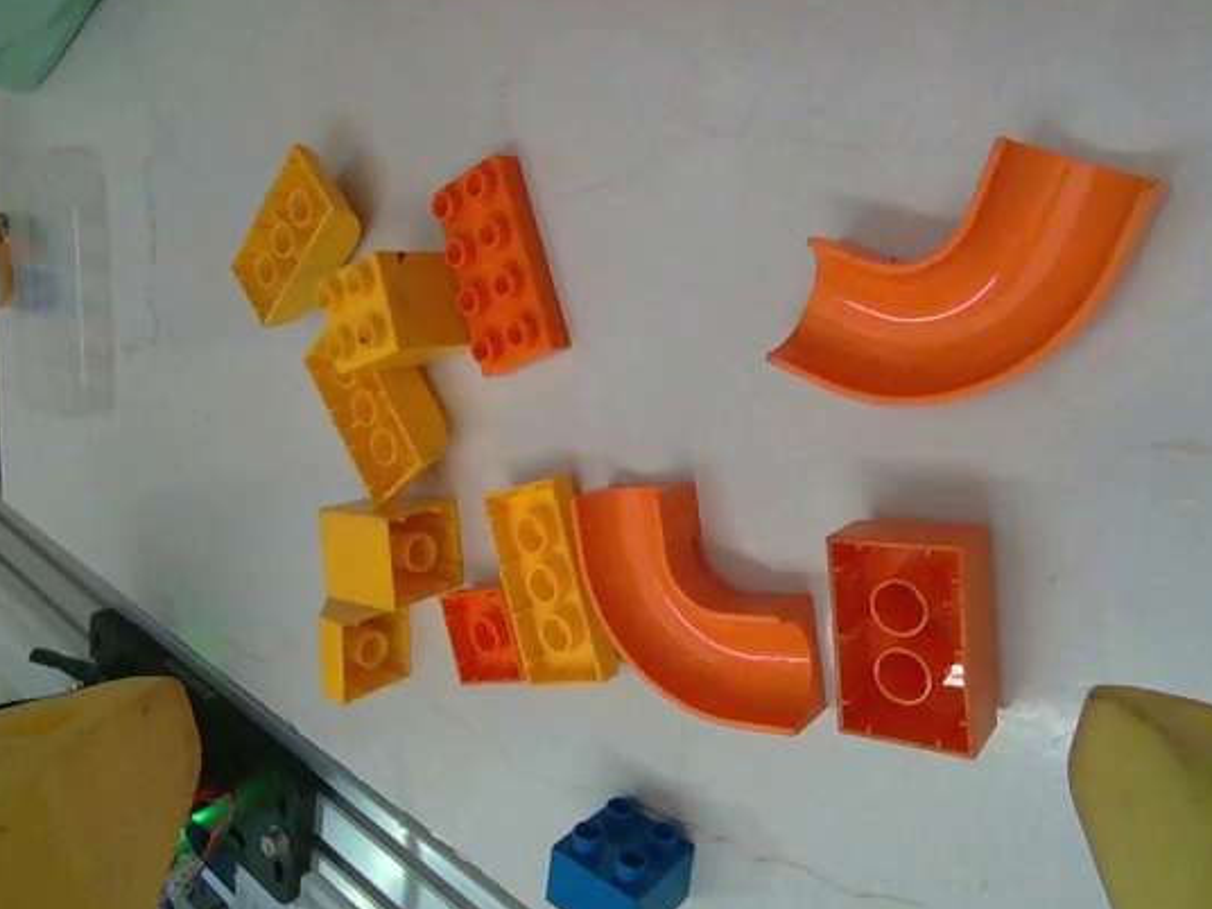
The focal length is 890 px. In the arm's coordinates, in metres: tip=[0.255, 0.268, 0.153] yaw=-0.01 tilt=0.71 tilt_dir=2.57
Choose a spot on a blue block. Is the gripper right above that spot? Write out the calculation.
Blue block: pixel (618, 878)
Where the gripper would land: (985, 501)
Offset right in the image: about -0.088 m
Offset up in the image: about -0.118 m
Image right, in the arm's axes = (cos(yaw), sin(yaw)) = (cos(-0.01), sin(-0.01)) = (1.000, -0.010)
Image up, in the arm's axes = (-sin(yaw), cos(yaw)) = (0.010, 1.000)
Move = offset right * image right + offset up * image up = -0.088 * (1.000, -0.010) + (-0.118) * (0.010, 1.000) = (-0.089, -0.117) m
New position = tip + move = (0.255, 0.268) + (-0.089, -0.117) = (0.166, 0.151) m
Length of the move = sqrt((-0.089)^2 + (-0.117)^2) = 0.147 m
Lined up (within 0.02 m)? 0.147 >= 0.02, so no
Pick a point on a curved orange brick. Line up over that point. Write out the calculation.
Curved orange brick: pixel (939, 329)
Where the gripper would land: (985, 501)
Offset right in the image: about -0.009 m
Offset up in the image: about 0.040 m
Image right, in the arm's axes = (cos(yaw), sin(yaw)) = (cos(-0.01), sin(-0.01)) = (1.000, -0.010)
Image up, in the arm's axes = (-sin(yaw), cos(yaw)) = (0.010, 1.000)
Move = offset right * image right + offset up * image up = -0.009 * (1.000, -0.010) + 0.040 * (0.010, 1.000) = (-0.009, 0.040) m
New position = tip + move = (0.255, 0.268) + (-0.009, 0.040) = (0.246, 0.308) m
Length of the move = sqrt((-0.009)^2 + 0.040^2) = 0.041 m
Lined up before the move (within 0.02 m)? 0.041 >= 0.02, so no
